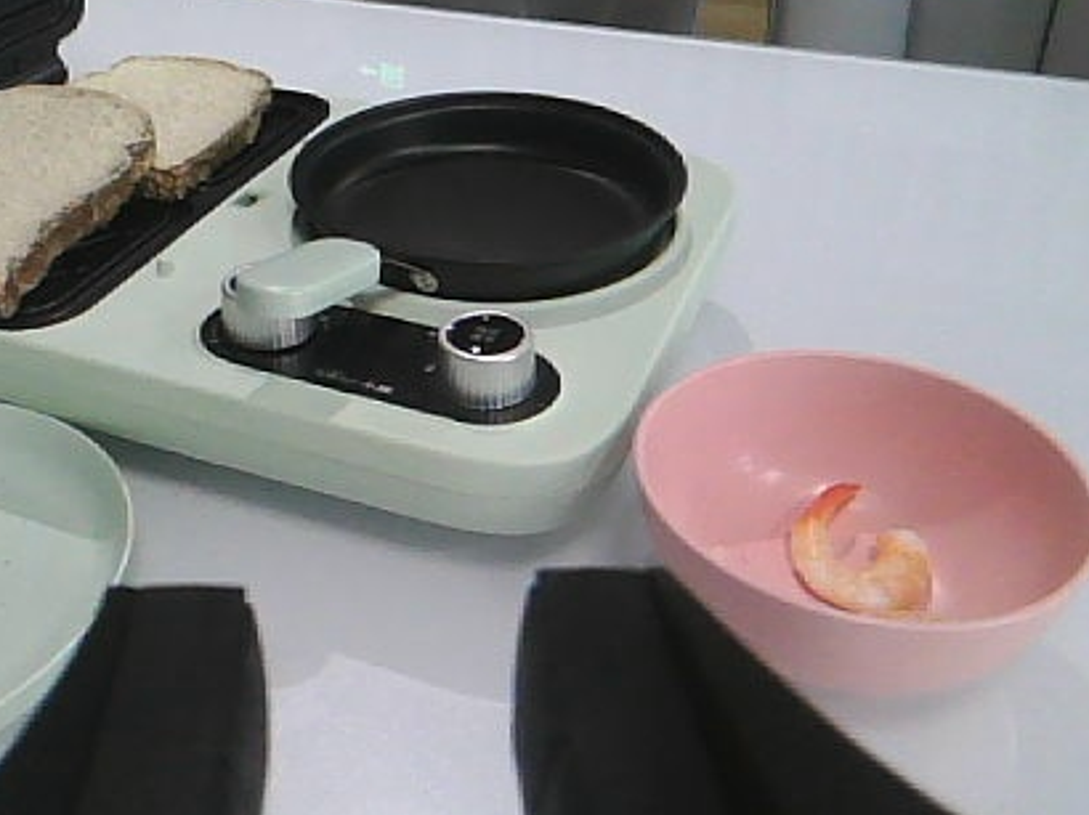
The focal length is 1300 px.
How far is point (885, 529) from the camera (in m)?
0.443
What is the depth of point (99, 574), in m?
0.446
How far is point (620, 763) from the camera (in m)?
0.085
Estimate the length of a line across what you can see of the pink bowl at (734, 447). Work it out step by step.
True size ≈ 13.0 cm
Opposite edges: (712, 366), (1017, 651)
Apparent size = sqrt((1017 - 712)^2 + (651 - 366)^2) = 417 px
